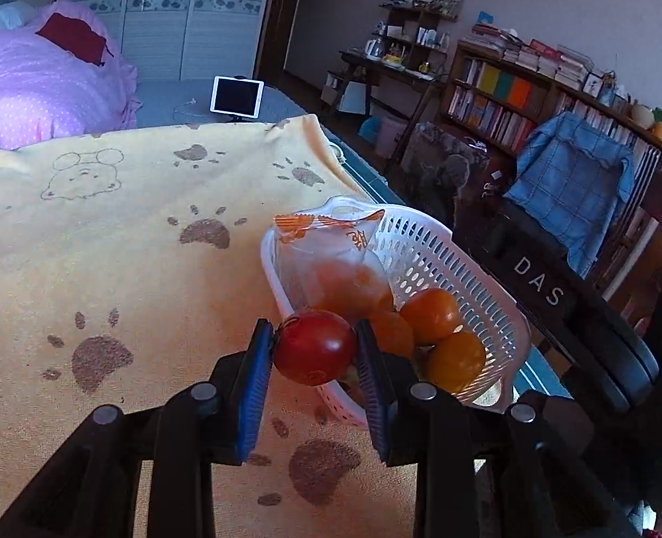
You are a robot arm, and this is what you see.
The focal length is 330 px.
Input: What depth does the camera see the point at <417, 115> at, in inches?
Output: 84.0in
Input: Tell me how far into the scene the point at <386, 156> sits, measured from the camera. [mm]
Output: 2586mm
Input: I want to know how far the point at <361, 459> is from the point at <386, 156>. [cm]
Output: 264.8cm
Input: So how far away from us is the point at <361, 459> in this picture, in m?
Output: 0.184m
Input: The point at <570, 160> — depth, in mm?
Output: 1246mm
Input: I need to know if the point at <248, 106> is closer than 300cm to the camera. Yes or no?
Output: yes
